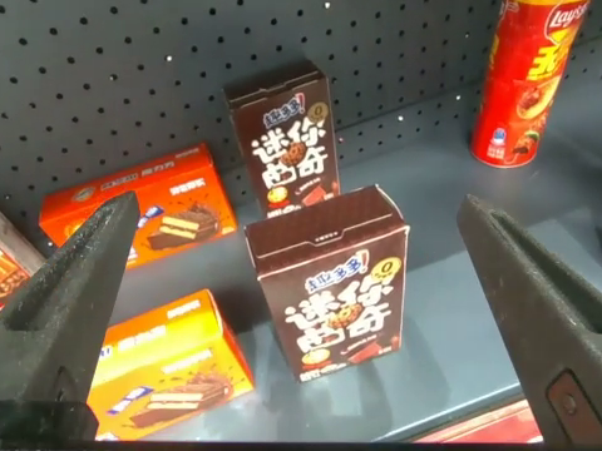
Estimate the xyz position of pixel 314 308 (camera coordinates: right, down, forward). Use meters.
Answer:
(0.008, 0.053, 0.261)

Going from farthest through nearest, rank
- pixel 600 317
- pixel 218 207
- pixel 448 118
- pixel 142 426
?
pixel 448 118
pixel 218 207
pixel 142 426
pixel 600 317

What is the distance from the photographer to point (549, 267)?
92mm

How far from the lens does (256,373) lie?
1.134 ft

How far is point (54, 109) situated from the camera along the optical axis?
0.347m

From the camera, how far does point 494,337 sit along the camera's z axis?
343 mm

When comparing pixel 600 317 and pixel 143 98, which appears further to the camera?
pixel 143 98

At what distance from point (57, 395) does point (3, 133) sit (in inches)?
14.54

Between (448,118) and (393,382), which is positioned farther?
(448,118)

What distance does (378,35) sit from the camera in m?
0.412

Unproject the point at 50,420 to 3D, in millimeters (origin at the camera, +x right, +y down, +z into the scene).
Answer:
(-40, 31, 62)

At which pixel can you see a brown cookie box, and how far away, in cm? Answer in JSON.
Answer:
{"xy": [331, 287], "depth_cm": 25.2}

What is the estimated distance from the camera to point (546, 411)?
0.276 ft

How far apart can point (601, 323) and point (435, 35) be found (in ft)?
1.377

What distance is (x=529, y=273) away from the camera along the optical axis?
91 millimetres

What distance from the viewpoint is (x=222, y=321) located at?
27.6 cm

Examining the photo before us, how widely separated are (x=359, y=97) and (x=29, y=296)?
0.422 metres

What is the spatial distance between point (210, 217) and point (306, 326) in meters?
0.207
